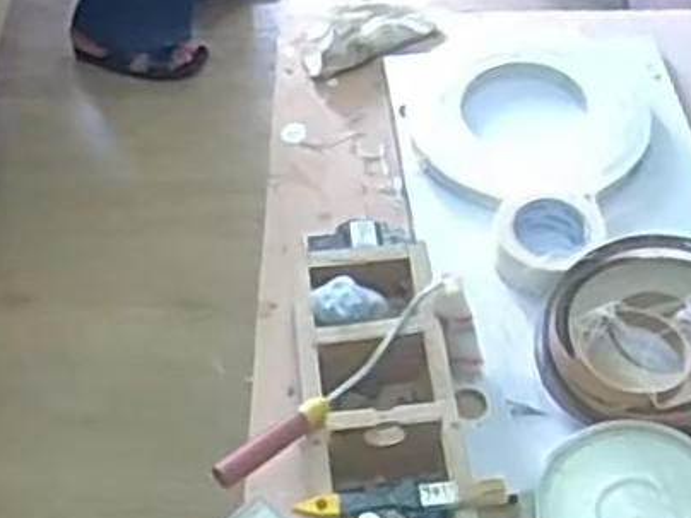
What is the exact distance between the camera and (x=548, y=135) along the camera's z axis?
49.87 inches

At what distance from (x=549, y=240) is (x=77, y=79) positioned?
3.895ft

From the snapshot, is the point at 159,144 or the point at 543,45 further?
the point at 159,144

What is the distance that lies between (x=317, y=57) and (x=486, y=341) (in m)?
0.465

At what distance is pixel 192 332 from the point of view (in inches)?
73.07

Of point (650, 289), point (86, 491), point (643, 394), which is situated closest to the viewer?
point (643, 394)

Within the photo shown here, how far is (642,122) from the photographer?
1.265 meters

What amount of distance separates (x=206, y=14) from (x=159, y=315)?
71.3 cm

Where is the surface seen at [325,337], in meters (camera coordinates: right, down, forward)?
(-0.019, 0.076, 1.041)

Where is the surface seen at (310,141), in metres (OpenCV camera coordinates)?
(-0.043, -0.142, 1.326)

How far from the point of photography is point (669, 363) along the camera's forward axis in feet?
3.615

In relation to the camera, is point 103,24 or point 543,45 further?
point 103,24

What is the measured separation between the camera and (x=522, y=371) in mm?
1092

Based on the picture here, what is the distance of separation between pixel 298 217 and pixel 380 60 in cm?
26.4

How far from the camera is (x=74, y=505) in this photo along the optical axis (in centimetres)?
167.9

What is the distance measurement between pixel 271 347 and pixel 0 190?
1012mm

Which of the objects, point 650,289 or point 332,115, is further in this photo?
point 332,115

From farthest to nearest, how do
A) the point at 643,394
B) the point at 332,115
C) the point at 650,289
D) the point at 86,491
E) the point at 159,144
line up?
the point at 159,144
the point at 86,491
the point at 332,115
the point at 650,289
the point at 643,394

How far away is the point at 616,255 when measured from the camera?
1.125 meters

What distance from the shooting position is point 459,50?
54.60 inches

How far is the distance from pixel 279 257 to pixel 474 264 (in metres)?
0.214

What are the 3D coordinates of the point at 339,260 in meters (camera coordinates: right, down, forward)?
(-0.007, 0.002, 1.112)

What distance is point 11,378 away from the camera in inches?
71.07
